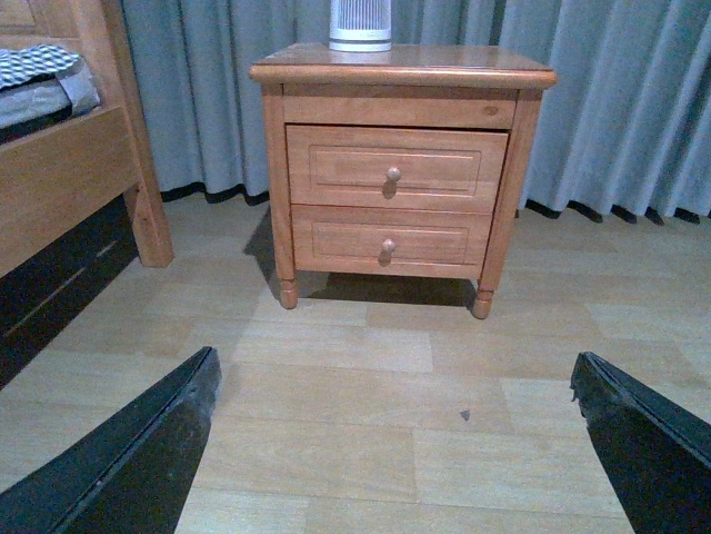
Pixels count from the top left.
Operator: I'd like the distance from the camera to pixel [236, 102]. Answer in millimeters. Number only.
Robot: 1169
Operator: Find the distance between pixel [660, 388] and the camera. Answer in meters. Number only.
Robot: 0.783
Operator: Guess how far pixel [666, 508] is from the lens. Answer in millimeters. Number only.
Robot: 75
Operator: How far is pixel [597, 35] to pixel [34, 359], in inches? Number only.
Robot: 54.7
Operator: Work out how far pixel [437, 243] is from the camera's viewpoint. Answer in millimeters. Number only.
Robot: 817
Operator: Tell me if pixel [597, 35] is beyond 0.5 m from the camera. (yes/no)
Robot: yes
